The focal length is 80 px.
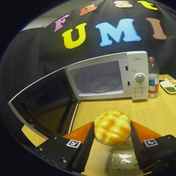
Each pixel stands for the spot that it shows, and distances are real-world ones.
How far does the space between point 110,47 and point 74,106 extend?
22.65 inches

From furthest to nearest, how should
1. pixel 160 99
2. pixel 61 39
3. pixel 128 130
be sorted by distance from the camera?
pixel 61 39 → pixel 160 99 → pixel 128 130

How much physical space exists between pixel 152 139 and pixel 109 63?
343mm

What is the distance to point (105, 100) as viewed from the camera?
0.414m

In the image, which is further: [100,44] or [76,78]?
[100,44]

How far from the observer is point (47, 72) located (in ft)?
3.205

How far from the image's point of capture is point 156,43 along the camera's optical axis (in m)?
0.358

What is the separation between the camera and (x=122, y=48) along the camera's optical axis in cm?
52.7

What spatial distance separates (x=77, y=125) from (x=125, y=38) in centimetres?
73.4

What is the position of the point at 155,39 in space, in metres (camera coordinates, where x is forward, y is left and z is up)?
(0.345, -0.470, 0.468)

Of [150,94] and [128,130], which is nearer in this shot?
[128,130]

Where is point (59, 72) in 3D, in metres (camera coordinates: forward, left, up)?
(0.347, 0.137, 0.077)

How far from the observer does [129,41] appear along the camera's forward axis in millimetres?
468

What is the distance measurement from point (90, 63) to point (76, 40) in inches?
22.15

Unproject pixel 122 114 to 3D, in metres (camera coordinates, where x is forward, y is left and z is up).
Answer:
(0.122, -0.058, -0.053)

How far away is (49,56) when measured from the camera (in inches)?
34.15

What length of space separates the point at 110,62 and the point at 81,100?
12.07 inches

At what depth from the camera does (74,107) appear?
40.3 centimetres

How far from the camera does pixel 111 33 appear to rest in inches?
19.57

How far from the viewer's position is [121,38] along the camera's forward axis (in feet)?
1.600

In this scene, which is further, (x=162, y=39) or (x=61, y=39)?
(x=61, y=39)

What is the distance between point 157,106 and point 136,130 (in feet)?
0.890

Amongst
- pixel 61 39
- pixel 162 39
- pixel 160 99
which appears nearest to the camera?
pixel 160 99
